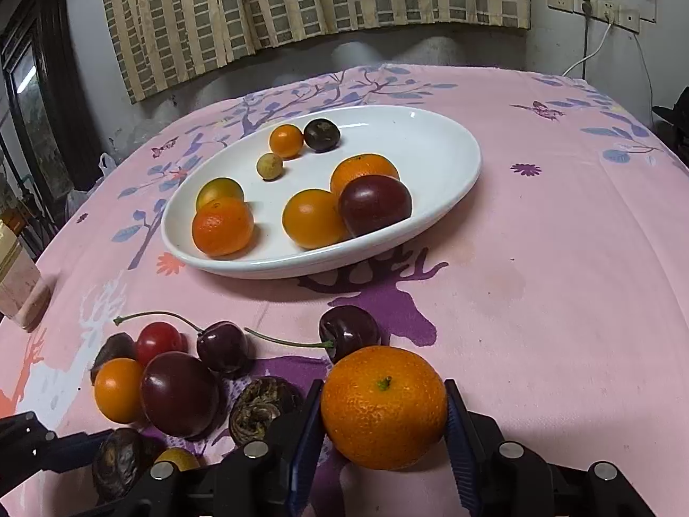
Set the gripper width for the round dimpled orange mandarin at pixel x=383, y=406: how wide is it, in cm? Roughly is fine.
4 centimeters
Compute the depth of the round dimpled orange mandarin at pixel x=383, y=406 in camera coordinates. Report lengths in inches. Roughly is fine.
4 inches
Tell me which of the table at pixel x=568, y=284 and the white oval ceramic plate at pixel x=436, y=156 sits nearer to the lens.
the table
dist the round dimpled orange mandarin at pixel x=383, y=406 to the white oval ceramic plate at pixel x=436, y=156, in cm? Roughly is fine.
22 centimeters
